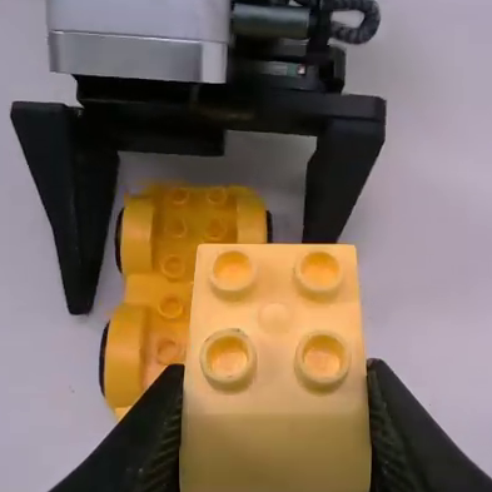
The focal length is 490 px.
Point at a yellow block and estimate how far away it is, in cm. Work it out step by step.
Position in the image: (276, 417)
Opposite edges: (185, 374), (364, 374)
Apparent size = 364 - 185 = 179 px
Physical size: about 3.2 cm
Depth = focal length * physical size / apparent size = 490 * 3.2 / 179 = 8.8 cm
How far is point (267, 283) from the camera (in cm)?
9.6
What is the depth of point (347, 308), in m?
0.09
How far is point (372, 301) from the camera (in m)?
0.21
